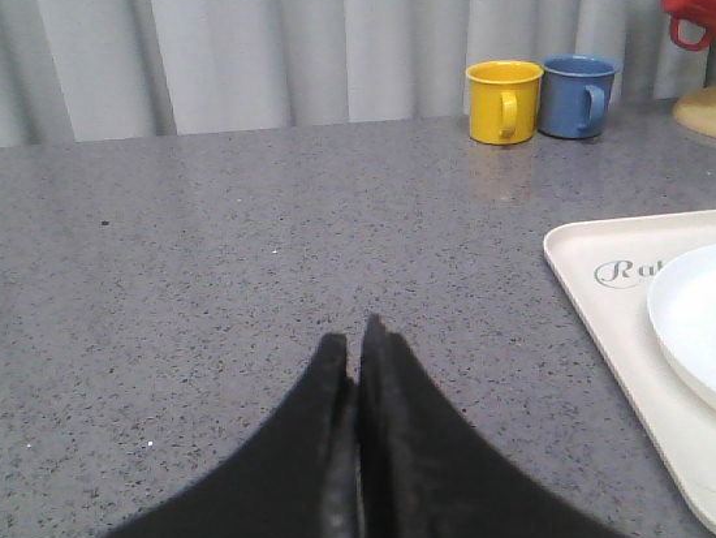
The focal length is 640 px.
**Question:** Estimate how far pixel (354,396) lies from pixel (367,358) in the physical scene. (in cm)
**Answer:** About 0.8 centimeters.

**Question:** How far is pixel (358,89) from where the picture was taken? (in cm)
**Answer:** About 71.1 centimeters.

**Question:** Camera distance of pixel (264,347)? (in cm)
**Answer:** About 39.6 centimeters.

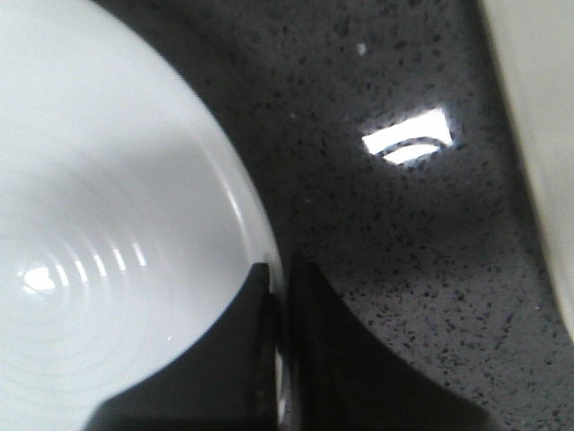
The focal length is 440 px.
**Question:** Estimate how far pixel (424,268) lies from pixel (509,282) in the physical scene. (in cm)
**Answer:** About 2.6 centimeters.

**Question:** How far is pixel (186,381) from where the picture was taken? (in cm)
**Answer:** About 6.6 centimeters.

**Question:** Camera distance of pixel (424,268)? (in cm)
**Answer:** About 13.7 centimeters.

